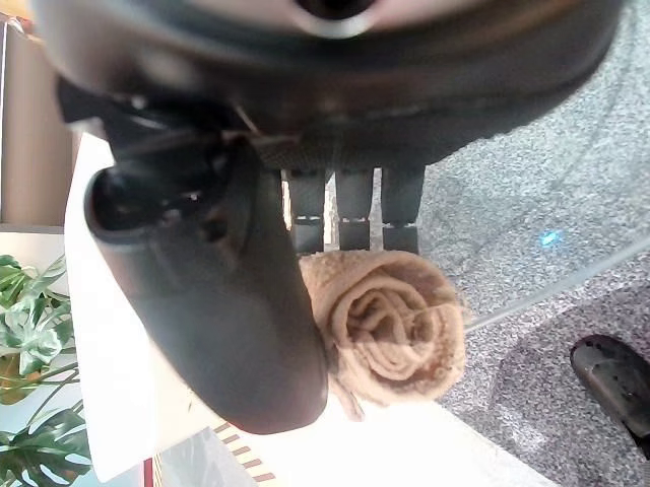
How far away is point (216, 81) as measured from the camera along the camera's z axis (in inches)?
1.88

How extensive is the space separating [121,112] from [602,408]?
1.889 ft

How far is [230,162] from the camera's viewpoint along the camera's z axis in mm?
58

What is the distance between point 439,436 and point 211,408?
22.44 inches

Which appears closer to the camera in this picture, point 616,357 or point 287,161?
point 287,161

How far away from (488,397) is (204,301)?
21.97 inches

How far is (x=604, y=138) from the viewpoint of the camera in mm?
391

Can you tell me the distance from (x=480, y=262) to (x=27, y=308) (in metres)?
1.274

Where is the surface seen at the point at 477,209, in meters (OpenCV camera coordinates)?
(0.248, -0.068, 0.492)

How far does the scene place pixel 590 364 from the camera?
39.5 cm

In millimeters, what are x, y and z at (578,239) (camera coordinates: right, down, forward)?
(344, -16, 413)

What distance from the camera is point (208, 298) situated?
6.6 centimetres

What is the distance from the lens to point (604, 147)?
15.39 inches

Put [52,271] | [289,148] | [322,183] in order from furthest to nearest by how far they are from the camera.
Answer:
[52,271]
[322,183]
[289,148]

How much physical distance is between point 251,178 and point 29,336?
1321 mm

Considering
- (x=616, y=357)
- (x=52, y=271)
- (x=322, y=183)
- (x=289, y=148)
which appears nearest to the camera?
(x=289, y=148)

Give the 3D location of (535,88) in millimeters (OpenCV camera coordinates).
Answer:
(36, -27, 52)

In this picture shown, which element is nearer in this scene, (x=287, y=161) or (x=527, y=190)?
(x=287, y=161)

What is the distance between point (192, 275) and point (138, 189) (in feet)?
0.064

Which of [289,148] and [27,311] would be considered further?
[27,311]

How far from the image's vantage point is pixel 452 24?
0.042 m

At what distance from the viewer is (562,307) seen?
0.427 metres

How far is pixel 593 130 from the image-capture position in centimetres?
39.8
